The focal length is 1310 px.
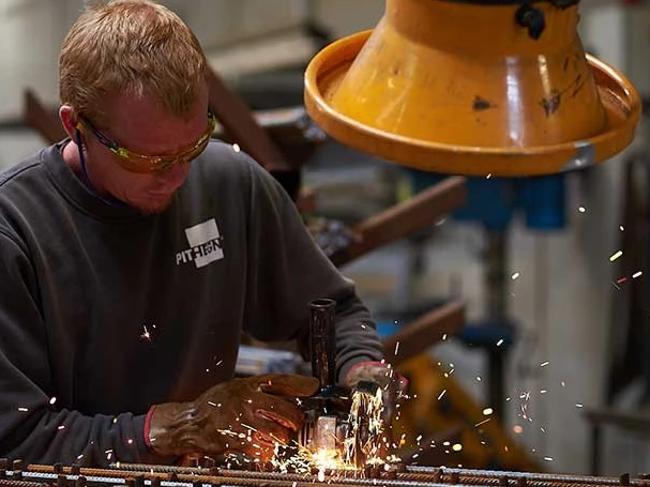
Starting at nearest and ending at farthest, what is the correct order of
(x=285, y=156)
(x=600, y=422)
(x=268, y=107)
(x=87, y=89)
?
(x=87, y=89) < (x=285, y=156) < (x=600, y=422) < (x=268, y=107)

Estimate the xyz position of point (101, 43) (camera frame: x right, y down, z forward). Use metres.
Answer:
(-0.44, -0.39, 2.53)

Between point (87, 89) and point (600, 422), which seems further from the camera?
point (600, 422)

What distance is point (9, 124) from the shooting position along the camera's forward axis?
10.6 m

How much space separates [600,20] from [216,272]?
172 inches

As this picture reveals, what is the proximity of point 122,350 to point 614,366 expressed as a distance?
4.68m

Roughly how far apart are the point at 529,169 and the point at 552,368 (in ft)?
19.8

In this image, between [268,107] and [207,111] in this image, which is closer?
[207,111]

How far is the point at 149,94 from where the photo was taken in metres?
2.49

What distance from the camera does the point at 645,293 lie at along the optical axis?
682 centimetres

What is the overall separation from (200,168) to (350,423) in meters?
0.72

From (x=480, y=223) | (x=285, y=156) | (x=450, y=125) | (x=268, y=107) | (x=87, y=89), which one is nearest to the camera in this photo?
(x=450, y=125)

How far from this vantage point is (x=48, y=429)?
2.48m

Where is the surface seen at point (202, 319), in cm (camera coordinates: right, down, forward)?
(-26, 16, 282)

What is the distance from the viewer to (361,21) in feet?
26.9

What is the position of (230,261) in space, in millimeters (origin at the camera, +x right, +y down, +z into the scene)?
(-209, 40, 2899)

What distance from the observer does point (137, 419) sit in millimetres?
2509

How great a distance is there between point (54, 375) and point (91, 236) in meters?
0.30

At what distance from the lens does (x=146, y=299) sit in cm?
275

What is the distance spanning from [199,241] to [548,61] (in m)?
1.20

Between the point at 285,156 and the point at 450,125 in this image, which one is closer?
the point at 450,125

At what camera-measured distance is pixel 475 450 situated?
6.84 metres

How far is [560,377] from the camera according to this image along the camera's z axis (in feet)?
24.7
